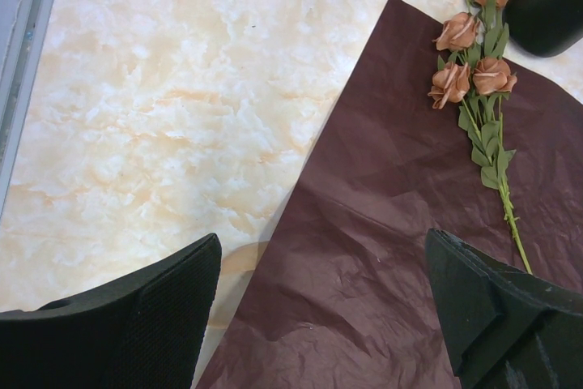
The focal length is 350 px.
how far is the black vase away from the gripper tips
(in centimetres)
=> That's about 41.4 centimetres.
